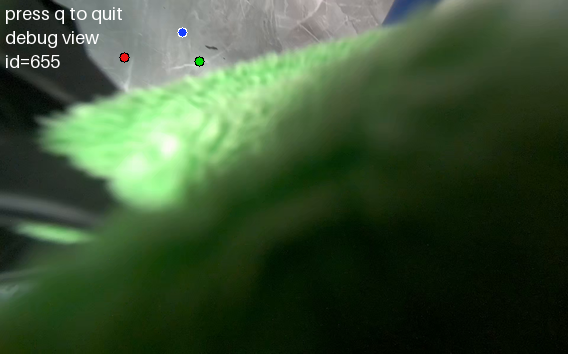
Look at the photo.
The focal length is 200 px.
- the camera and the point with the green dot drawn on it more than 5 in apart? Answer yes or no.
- yes
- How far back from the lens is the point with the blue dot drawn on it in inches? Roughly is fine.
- around 10 in
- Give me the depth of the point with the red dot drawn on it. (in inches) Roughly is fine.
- around 10 in
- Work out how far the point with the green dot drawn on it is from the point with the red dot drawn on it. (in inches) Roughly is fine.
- around 4 in
